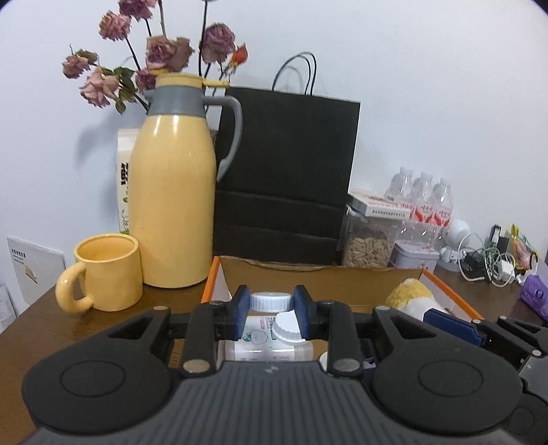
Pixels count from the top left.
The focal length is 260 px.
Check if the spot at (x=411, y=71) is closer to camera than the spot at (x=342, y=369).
No.

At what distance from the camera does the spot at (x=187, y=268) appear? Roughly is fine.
~35 cm.

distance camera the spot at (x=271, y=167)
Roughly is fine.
~45 cm.

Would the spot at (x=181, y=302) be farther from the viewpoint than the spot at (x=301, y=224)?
No.

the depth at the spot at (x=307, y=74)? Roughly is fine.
~48 cm.

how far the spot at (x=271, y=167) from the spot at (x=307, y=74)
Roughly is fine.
~24 cm.

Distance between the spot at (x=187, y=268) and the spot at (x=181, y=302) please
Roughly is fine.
~5 cm.

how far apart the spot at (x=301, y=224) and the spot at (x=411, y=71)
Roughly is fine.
~46 cm.

